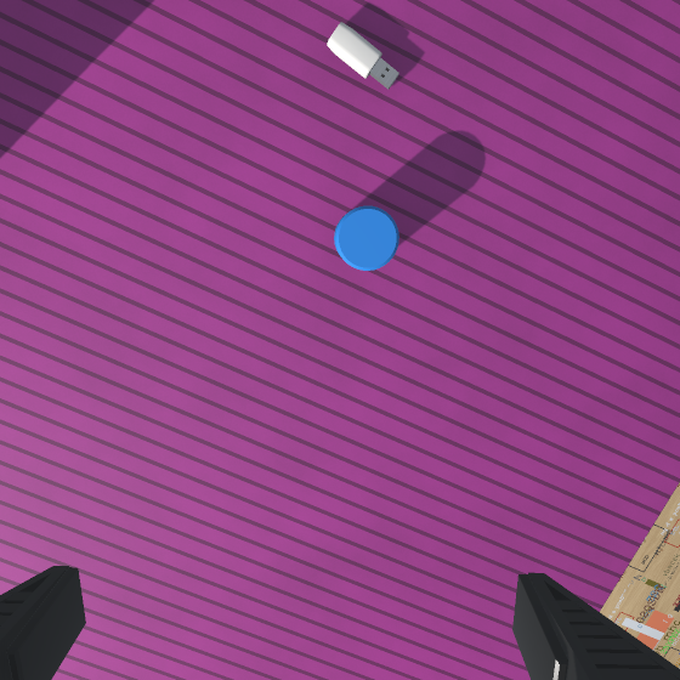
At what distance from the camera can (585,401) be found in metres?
0.307

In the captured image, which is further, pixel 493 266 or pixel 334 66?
pixel 493 266

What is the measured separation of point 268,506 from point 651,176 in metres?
0.276

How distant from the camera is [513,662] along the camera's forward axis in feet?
1.113

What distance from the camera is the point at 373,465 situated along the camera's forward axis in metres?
0.310

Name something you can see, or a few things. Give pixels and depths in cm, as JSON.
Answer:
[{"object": "plug", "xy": [361, 55], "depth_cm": 25.8}, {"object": "cylinder", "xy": [367, 238], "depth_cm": 25.5}]

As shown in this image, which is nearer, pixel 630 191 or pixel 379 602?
pixel 630 191

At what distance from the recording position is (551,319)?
0.975 ft

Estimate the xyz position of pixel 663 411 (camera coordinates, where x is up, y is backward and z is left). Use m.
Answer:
(-0.041, -0.310, -0.185)

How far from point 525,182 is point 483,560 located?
0.219 metres

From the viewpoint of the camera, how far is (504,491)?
0.316 metres

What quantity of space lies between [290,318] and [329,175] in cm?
7.7

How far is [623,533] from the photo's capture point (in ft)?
1.064

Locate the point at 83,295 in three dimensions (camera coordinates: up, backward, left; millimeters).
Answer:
(23, -286, 136)

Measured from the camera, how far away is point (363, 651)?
13.14 inches

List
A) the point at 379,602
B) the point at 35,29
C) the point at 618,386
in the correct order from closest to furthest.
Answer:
the point at 35,29 → the point at 618,386 → the point at 379,602

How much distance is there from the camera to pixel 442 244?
11.30 inches

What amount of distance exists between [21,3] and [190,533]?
0.940 ft
